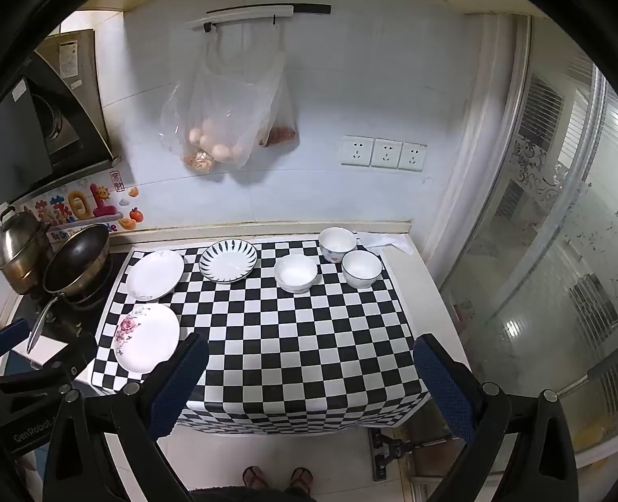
How far off is pixel (366, 152) from whoever took this picture (mm)? Format: JSON
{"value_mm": 671}
Does pixel (445, 242) appear deeper in the image than pixel (406, 240)? Format: JSON
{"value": false}
Q: distance between pixel (445, 242) and pixel (177, 227) (mm)? Format: JSON
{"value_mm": 909}
Is pixel (301, 301) in front of pixel (177, 227), as seen from the camera? Format: JSON
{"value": true}
Say how far pixel (406, 240) is from pixel (168, 115). I need it in mm. Format: JSON
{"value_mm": 822}
Pixel (414, 192) is less than 400 mm from camera, true? Format: JSON
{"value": false}
Tell me the distance between the camera and pixel (168, 115). I need it in mm. Format: JSON
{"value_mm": 449}
